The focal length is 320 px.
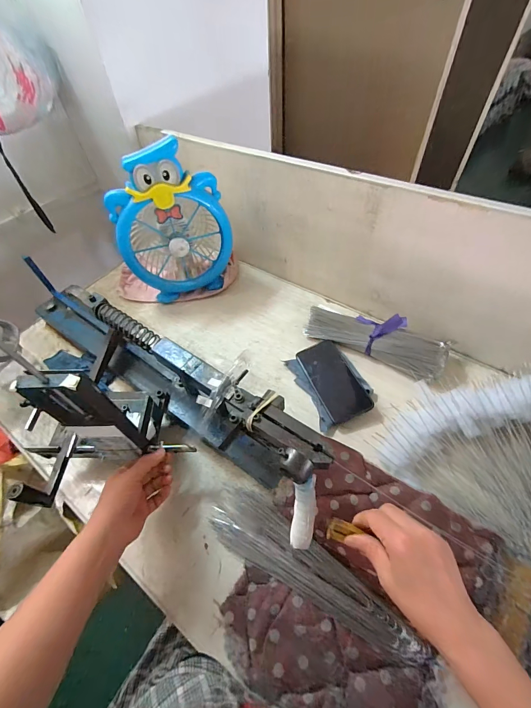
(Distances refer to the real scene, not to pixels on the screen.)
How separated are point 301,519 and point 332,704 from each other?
0.606 ft

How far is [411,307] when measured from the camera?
59.6 cm

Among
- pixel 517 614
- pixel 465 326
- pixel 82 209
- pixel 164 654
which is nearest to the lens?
pixel 517 614

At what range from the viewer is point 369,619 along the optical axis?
37.1 centimetres

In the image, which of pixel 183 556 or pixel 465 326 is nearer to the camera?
pixel 183 556

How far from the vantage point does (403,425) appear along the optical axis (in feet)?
1.62

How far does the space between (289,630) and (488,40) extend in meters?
2.56

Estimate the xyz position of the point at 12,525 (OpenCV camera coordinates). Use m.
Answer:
(-0.419, 0.284, 0.525)

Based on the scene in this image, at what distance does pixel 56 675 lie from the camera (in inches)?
11.63

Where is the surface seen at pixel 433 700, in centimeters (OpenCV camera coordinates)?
(17.8, 36.8, 33.6)

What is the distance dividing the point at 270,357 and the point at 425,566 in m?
0.42

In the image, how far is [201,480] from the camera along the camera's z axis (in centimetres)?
50.3

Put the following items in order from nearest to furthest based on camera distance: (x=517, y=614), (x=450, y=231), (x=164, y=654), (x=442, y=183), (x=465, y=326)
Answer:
(x=517, y=614), (x=164, y=654), (x=450, y=231), (x=465, y=326), (x=442, y=183)

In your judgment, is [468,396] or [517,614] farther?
[468,396]

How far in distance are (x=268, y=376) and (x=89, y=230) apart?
0.92m

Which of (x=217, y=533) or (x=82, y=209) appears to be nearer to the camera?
(x=217, y=533)

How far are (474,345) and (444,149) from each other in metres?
2.11

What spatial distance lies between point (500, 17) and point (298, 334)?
2123mm

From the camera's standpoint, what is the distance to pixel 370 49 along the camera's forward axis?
1010mm

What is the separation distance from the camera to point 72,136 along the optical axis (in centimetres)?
92.6

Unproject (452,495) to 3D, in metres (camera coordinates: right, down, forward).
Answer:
(0.269, 0.203, 0.456)

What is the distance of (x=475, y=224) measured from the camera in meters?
0.45

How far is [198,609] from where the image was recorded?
406 mm
